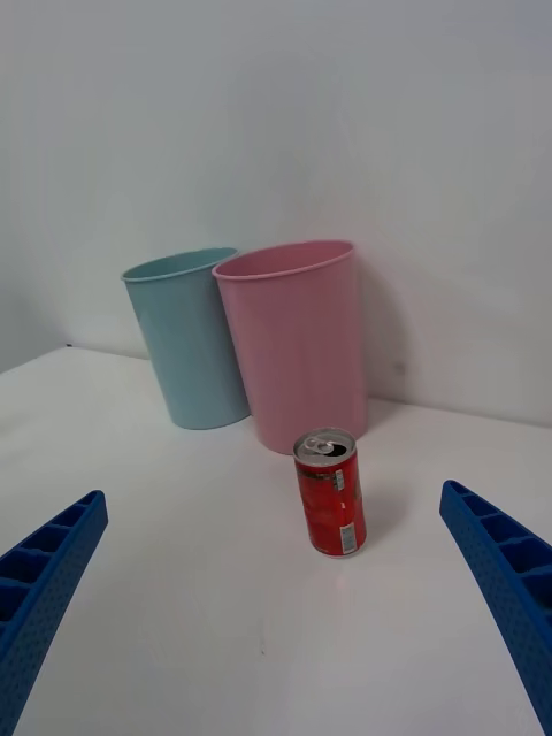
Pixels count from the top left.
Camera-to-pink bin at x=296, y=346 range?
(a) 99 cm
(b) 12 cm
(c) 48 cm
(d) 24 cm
c
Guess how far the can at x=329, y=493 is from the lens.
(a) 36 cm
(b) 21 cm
a
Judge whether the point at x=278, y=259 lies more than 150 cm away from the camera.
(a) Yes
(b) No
b
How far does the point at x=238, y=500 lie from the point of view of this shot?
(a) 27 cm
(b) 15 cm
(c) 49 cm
c
